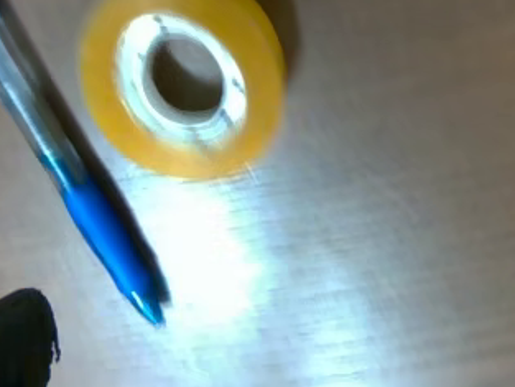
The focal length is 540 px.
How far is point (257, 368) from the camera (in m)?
0.20
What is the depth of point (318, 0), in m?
0.15
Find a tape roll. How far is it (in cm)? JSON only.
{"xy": [170, 5], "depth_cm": 13.5}
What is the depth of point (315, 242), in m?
0.18
